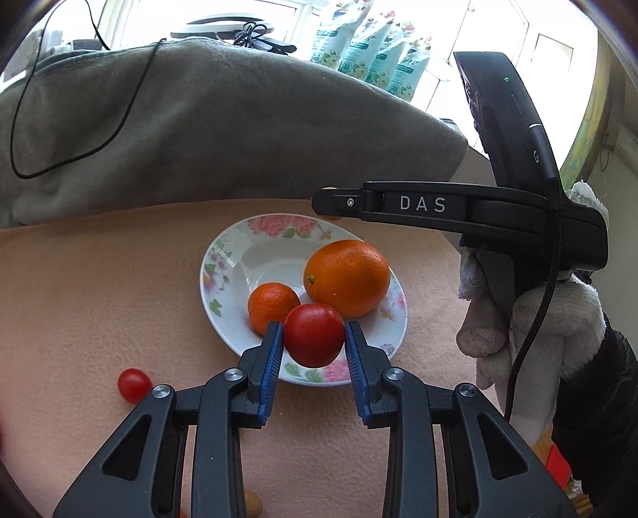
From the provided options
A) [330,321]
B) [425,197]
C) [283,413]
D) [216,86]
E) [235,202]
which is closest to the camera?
[425,197]

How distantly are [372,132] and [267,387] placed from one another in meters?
0.306

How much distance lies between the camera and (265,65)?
0.173 m

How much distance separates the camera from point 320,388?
163 mm

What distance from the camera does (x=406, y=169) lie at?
347 mm

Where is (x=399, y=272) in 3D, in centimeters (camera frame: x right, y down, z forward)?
(10.6, 0.9, 29.3)

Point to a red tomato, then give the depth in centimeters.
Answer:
(314, 335), 10.7 centimeters

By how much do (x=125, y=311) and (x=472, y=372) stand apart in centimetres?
33.4

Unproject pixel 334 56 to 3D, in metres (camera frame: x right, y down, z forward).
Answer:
(0.036, -0.372, 0.319)

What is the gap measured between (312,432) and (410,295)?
0.624 ft

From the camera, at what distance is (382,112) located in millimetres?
259

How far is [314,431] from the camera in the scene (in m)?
0.137

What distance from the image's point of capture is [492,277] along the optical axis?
4.09 inches

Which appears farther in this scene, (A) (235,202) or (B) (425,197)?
(A) (235,202)

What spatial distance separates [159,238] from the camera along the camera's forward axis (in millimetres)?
212

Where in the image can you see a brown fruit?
[253,504]

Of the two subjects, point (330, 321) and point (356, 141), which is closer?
point (330, 321)

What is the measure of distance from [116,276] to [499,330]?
0.286 m

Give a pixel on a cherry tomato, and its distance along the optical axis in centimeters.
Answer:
(134, 385), 10.5 centimeters

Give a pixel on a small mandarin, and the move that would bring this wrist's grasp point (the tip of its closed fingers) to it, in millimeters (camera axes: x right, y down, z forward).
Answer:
[271,305], offset (-28, -8, 30)

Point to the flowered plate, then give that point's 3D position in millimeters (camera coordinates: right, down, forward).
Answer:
[227, 259], at (-73, -4, 198)

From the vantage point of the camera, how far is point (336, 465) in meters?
0.120
